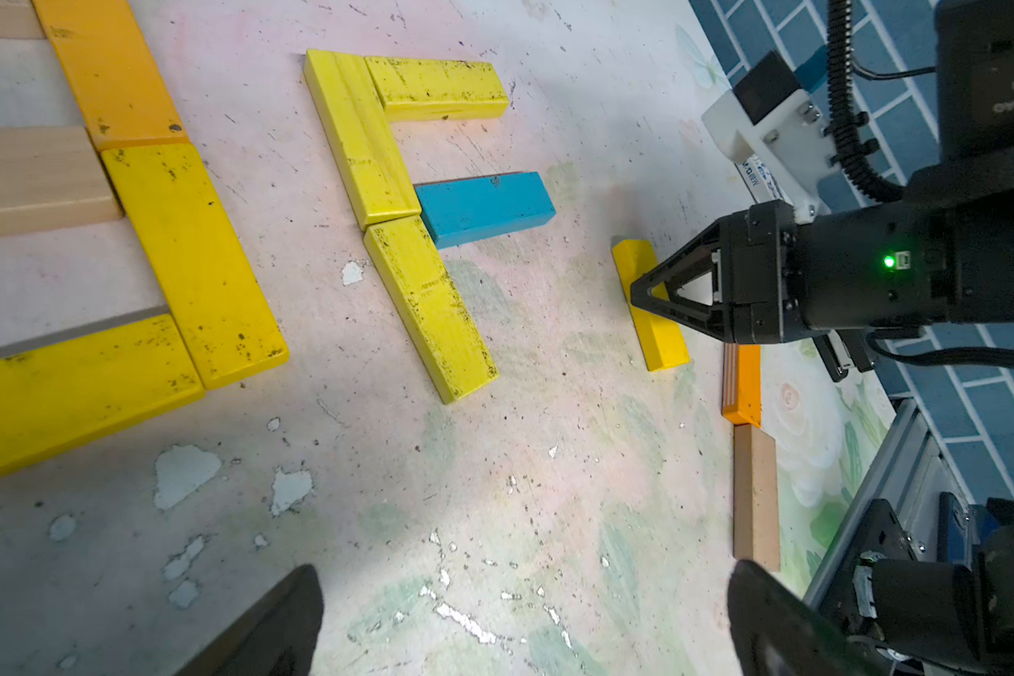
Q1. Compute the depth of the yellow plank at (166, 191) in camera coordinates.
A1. Roughly 6.2 inches

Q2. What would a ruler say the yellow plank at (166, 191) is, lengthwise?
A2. Roughly 3.6 inches

